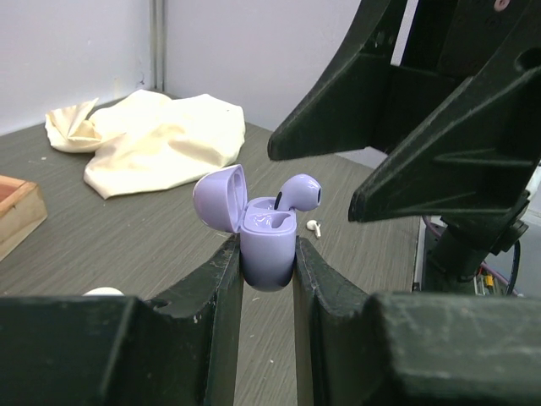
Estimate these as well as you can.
Q1. Straight-line distance, the point at (47, 24) to the point at (56, 178)?
a: 19.5 centimeters
b: 51.0 centimeters
c: 31.5 centimeters
A1. c

Q2. How far off is the point at (56, 178) from whoever took this picture?
a: 49.6 centimeters
b: 24.4 centimeters
c: 34.8 centimeters
d: 70.8 centimeters
A2. a

Q3. What's the distance from my viewpoint to the point at (278, 259)?
a: 21.1 centimeters
b: 11.3 centimeters
A3. b

Q4. Give the depth of the point at (173, 41) relative to the camera.
a: 82.8 centimeters
b: 41.4 centimeters
A4. a

Q5. Can you tell how far the point at (342, 129) is from the camera?
a: 144.3 centimeters
b: 36.3 centimeters
c: 72.4 centimeters
d: 18.2 centimeters
A5. d

Q6. Does the point at (47, 24) appear closer to the camera than the point at (52, 257) in this picture?
a: Yes
b: No
A6. b

